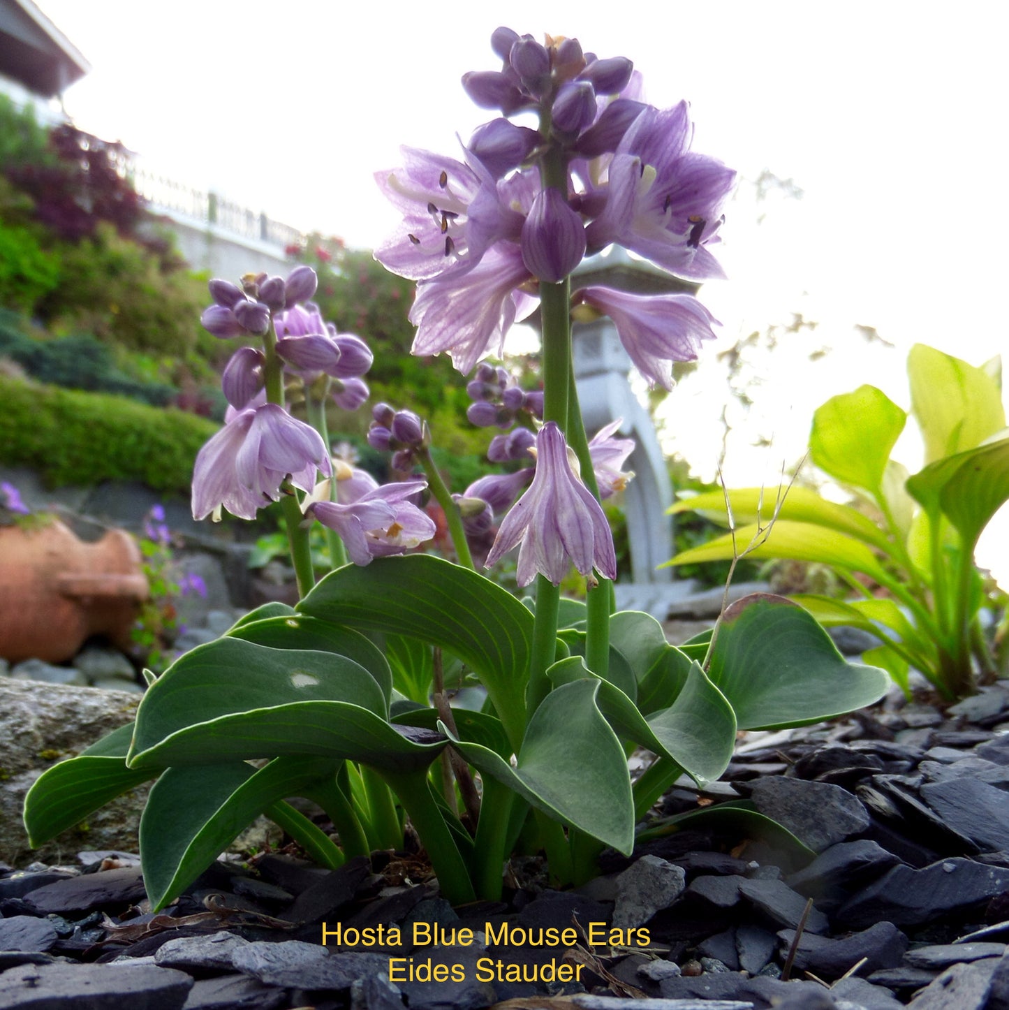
Confirm or deny: the flower cluster located at <556, 222> is wider than 0.2 metres. (yes/no) Answer: No
Measure the width of the purple hosta flower located at <664, 195> from the image. Use meters. No need to be exact. Use a full sentence. Answer: Measured across, the purple hosta flower located at <664, 195> comes to 0.04 metres.
what depth is the hosta plant located at <443, 616> at
Use meters. No need to be exact. Use a full sentence. Answer: Relative to the camera, the hosta plant located at <443, 616> sits at a depth of 0.34 metres.
Before I pick it up, is the hosta plant located at <443, 616> wider than 0.4 metres? (yes/no) Answer: No
